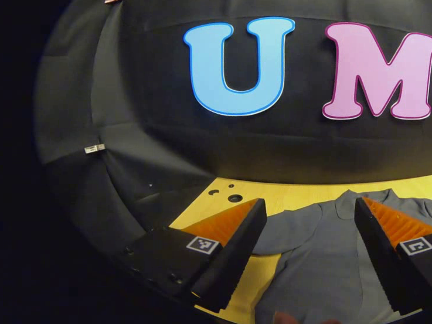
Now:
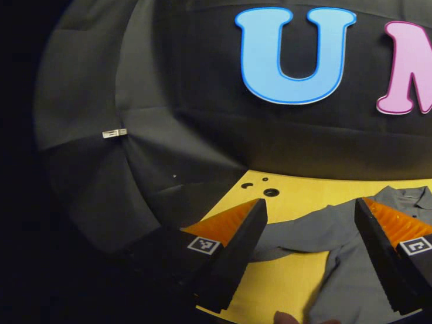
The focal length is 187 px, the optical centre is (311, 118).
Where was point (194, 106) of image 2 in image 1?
[159, 121]
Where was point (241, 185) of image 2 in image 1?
[208, 192]
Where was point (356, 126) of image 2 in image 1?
[305, 133]
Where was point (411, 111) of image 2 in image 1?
[361, 115]
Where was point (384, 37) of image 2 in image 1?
[325, 41]
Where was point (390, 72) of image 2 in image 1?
[334, 77]
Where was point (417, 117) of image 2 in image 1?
[369, 120]
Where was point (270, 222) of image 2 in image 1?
hidden
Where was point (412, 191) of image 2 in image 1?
[376, 194]
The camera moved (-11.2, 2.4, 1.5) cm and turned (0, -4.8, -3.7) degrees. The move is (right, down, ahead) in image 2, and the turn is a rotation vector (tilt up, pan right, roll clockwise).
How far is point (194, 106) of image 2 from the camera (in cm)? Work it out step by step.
Same point in image 1: (159, 121)
Lens distortion: too large to triangulate
Depth ≈ 55.6 cm
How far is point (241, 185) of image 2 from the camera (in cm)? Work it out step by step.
Same point in image 1: (208, 192)
Lens distortion: too large to triangulate
Depth ≈ 58.9 cm
